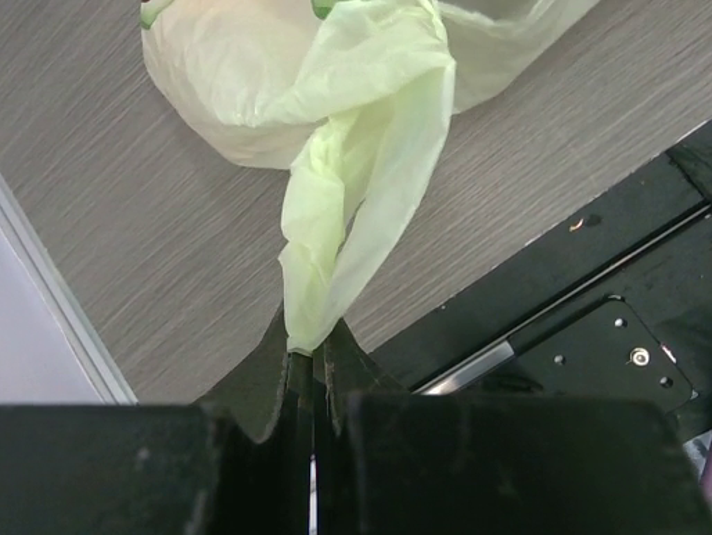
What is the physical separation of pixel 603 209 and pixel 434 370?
0.148 meters

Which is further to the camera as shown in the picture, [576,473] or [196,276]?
[196,276]

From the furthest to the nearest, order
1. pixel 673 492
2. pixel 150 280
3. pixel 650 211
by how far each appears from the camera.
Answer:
pixel 150 280 → pixel 650 211 → pixel 673 492

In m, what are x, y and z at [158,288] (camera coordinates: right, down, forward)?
(-0.152, 0.017, 0.412)

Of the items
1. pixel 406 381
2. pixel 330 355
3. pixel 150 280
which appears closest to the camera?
pixel 330 355

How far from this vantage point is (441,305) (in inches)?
14.35

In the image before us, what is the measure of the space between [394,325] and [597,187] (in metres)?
0.150

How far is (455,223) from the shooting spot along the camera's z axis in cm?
35.0

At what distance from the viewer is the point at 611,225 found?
1.116 feet

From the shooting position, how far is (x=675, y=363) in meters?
0.321

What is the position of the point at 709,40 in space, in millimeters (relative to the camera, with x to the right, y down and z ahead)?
(195, -125, 304)

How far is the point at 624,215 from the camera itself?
0.338m

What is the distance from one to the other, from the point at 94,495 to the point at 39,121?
19.26 inches

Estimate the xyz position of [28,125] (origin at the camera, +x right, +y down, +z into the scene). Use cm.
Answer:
(-27.5, -11.9, 43.4)

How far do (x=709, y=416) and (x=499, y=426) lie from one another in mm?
348

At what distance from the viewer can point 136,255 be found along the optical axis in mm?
415

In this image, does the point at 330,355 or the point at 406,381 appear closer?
the point at 330,355

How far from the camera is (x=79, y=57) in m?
0.414

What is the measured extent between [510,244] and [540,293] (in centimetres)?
3.9

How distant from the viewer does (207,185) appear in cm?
39.3

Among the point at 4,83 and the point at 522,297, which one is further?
the point at 4,83

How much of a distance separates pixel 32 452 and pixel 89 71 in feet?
1.505

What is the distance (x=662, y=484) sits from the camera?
33 millimetres
